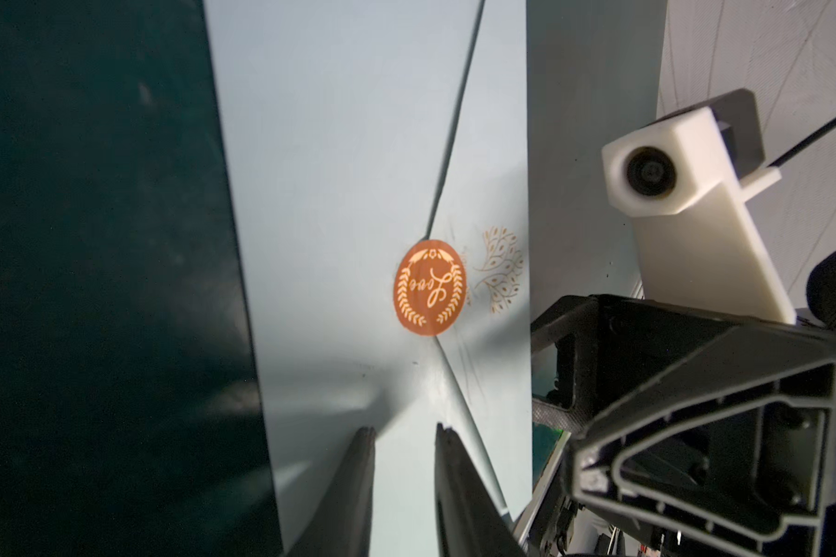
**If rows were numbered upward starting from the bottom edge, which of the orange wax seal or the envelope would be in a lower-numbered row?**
The orange wax seal.

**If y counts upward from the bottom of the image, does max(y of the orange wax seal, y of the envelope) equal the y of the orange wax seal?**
No.

